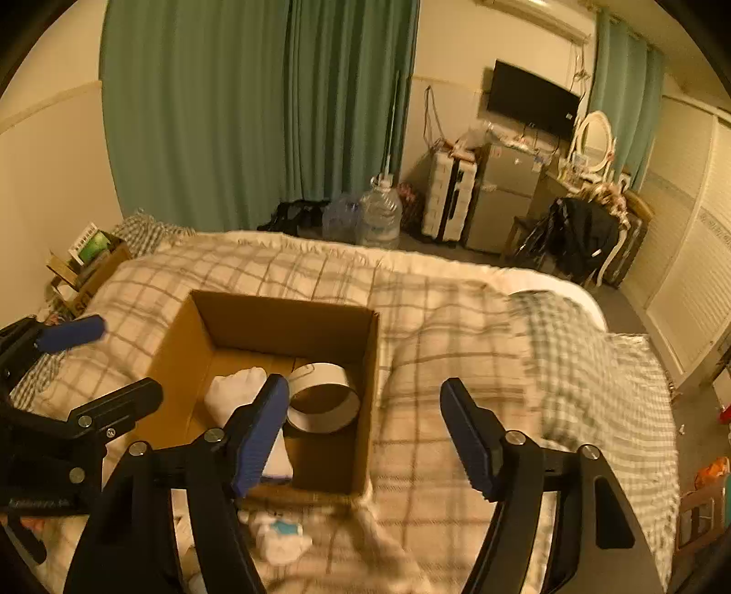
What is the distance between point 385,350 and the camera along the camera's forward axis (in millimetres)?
379

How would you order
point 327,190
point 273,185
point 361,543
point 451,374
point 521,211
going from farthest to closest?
point 327,190 > point 273,185 > point 521,211 > point 451,374 > point 361,543

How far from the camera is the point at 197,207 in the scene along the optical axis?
3.693 ft

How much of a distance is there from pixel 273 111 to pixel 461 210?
4.960ft

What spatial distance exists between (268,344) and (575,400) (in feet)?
1.276

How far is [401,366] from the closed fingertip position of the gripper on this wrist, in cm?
22.8

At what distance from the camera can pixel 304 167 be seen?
2.093 m

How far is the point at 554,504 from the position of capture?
0.186 m

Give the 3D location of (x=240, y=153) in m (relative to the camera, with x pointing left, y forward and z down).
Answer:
(0.740, 1.373, -0.909)

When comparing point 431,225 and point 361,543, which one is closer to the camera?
point 361,543

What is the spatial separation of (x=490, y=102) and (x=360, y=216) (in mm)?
1310

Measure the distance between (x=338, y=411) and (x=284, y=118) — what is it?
88.42 inches

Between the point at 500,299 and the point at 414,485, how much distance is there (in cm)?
30.4

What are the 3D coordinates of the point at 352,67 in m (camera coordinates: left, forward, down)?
(0.100, 1.527, -1.768)

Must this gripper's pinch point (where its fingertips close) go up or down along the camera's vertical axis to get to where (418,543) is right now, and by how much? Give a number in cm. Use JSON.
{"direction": "down", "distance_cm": 17.1}

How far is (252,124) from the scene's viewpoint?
1.388 meters

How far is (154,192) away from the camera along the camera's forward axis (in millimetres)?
817

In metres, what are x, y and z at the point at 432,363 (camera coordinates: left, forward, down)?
(-0.081, 0.329, 0.069)

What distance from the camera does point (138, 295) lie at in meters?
0.325

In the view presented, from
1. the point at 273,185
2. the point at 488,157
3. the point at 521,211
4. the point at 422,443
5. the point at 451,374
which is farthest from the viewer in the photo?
the point at 273,185

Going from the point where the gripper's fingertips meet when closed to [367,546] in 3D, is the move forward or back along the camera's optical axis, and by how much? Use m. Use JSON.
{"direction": "forward", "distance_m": 0.055}

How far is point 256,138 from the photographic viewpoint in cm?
149.1

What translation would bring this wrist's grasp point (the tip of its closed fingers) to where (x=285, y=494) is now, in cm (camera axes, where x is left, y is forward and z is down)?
(6.0, 3.9, 10.1)

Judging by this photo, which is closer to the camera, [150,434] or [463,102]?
[150,434]

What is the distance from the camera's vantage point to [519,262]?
3.828 ft

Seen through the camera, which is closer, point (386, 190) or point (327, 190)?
point (386, 190)

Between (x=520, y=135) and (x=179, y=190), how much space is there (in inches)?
87.96
